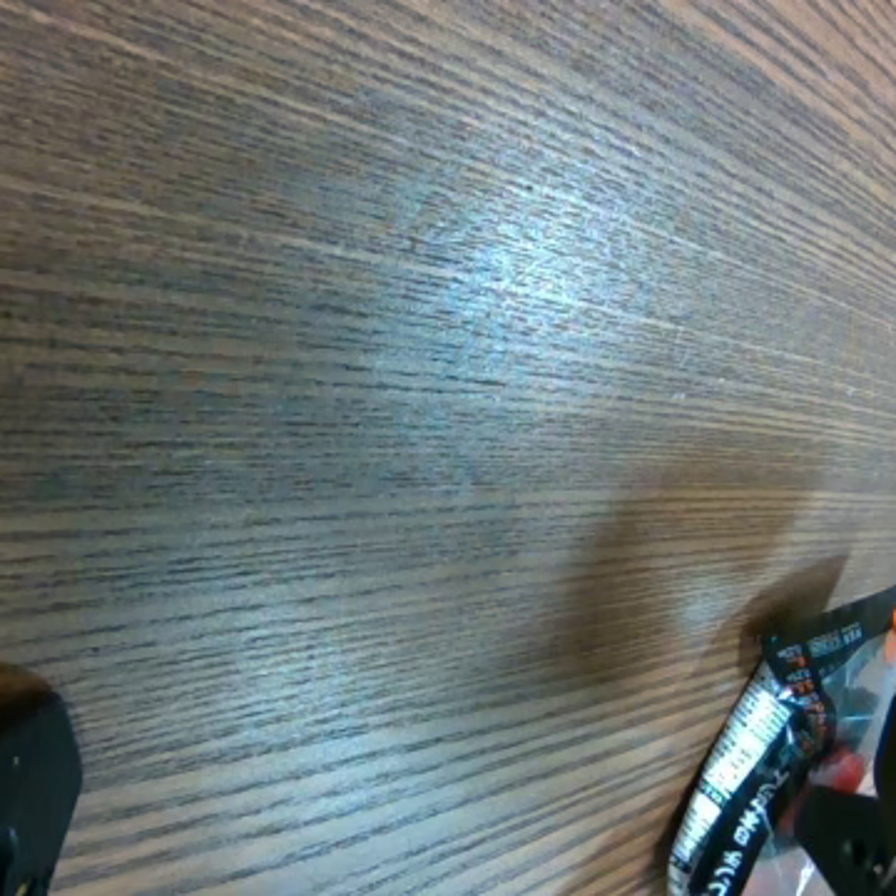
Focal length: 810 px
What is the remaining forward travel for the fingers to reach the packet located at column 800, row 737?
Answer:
Roughly 89 mm ahead of the tips.
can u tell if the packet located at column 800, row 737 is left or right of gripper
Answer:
Easy: right.
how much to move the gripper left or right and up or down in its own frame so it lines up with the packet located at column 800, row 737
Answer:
It's 87 mm right and 92 mm down in the gripper's frame.
